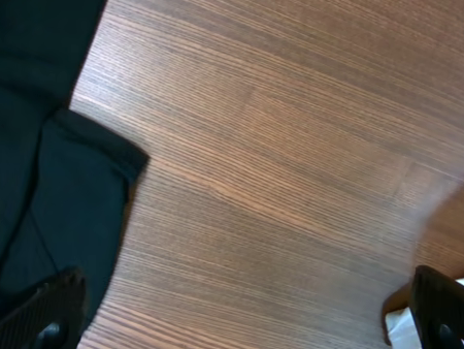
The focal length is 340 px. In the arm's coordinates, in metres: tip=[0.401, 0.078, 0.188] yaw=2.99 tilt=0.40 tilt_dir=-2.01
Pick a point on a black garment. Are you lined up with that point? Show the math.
Black garment: pixel (29, 172)
Spot straight below the gripper: (222, 186)
Gap right in the image ≈ -0.151 m
Gap up in the image ≈ 0.012 m
Image right, in the arm's axes = (cos(yaw), sin(yaw)) = (cos(2.99), sin(2.99)) = (-0.989, 0.151)
Image up, in the arm's axes = (-sin(yaw), cos(yaw)) = (-0.151, -0.989)
Move = gap right × image right + gap up × image up = -0.151 × (-0.989, 0.151) + 0.012 × (-0.151, -0.989) = (0.148, -0.035) m
Target = tip + move = (0.401, 0.078) + (0.148, -0.035) = (0.549, 0.043) m
Distance to move = √(0.148² + (-0.035)²) = 0.152 m
Lined up (within 0.02 m)? 0.152 ≥ 0.02, so no
